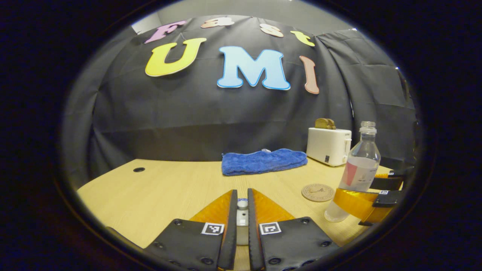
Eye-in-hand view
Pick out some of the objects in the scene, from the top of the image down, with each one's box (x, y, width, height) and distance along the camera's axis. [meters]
blue letter M: [217, 46, 73, 44], 0.539 m
white toaster: [306, 128, 46, 38], 0.407 m
blue towel: [221, 149, 87, 27], 0.476 m
round wooden coaster: [302, 184, 32, 18], 0.235 m

